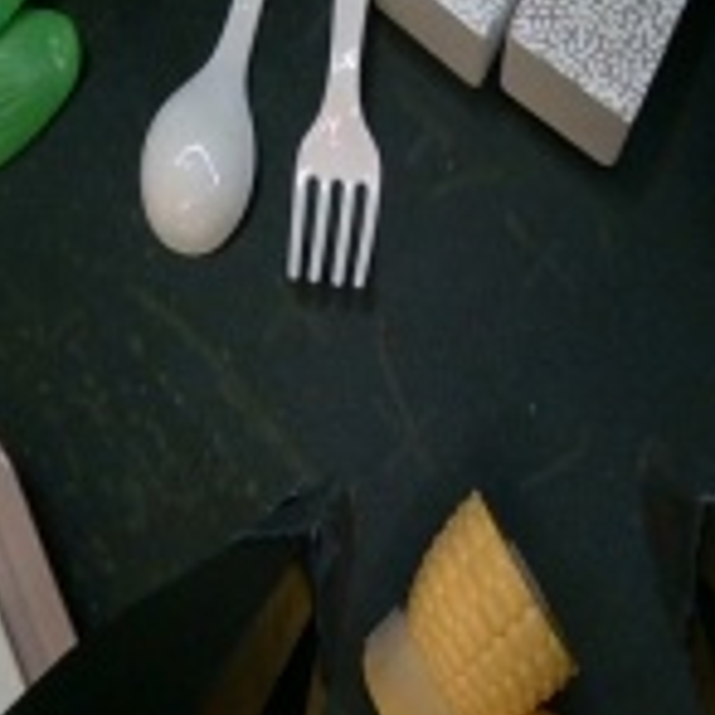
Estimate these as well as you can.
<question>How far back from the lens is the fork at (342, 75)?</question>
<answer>20.3 cm</answer>
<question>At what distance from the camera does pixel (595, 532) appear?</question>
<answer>18.5 cm</answer>
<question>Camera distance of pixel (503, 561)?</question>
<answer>15.3 cm</answer>
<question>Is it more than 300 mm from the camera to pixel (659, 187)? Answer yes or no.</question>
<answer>no</answer>
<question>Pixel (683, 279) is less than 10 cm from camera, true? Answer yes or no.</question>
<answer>no</answer>
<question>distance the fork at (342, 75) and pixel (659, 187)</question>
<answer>8.7 cm</answer>
